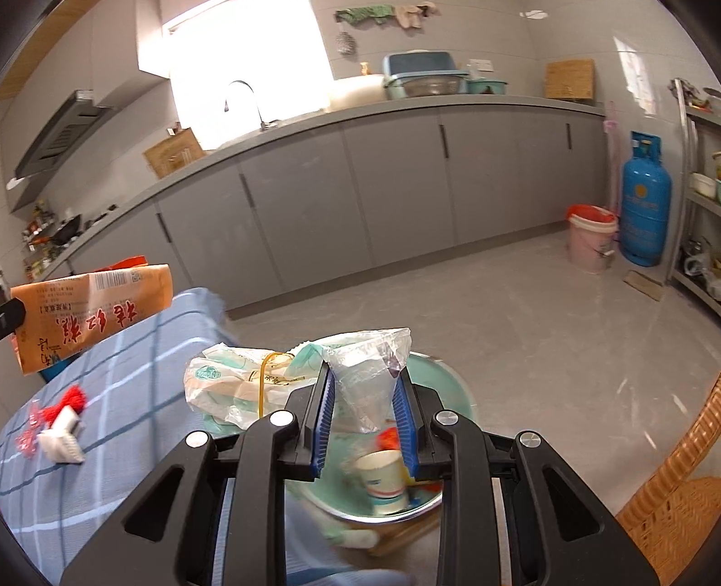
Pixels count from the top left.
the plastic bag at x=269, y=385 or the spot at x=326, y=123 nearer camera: The plastic bag at x=269, y=385
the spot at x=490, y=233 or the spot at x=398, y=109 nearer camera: The spot at x=398, y=109
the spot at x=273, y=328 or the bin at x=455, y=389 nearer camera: The bin at x=455, y=389
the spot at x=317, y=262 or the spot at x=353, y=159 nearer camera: The spot at x=353, y=159
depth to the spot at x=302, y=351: 130 millimetres
